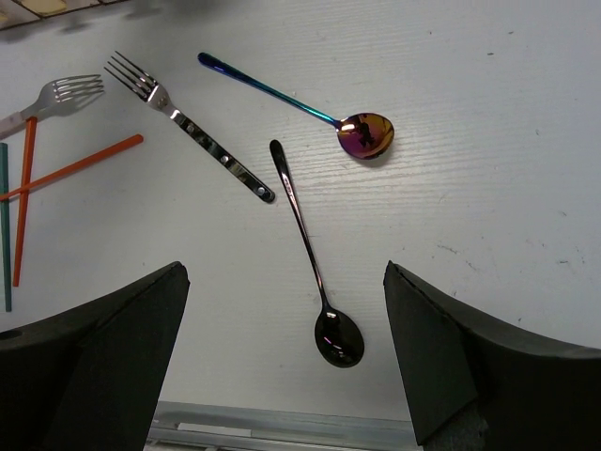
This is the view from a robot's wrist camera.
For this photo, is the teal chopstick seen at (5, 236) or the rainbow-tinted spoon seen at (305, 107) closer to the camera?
the rainbow-tinted spoon
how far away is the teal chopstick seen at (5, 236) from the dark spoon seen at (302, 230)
about 0.341 meters
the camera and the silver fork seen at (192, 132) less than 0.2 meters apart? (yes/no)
no
